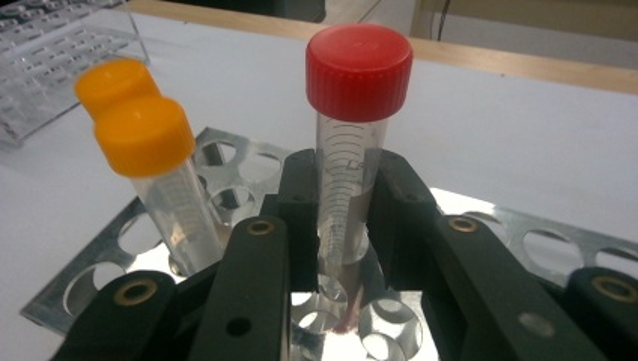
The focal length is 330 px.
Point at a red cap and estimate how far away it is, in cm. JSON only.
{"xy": [357, 53], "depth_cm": 6.2}
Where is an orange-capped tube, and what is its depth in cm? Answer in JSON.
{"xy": [116, 81], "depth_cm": 9.2}
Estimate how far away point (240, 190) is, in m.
0.134
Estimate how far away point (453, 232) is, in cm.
7.2
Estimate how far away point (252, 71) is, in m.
0.347
